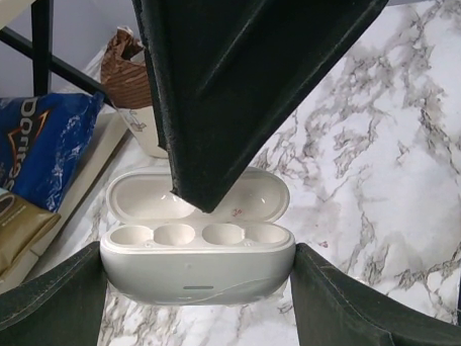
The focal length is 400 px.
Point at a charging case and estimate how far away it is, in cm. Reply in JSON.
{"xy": [172, 254], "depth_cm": 12.6}
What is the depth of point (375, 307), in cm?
8.8
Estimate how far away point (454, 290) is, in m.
0.293
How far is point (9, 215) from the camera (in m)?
0.452
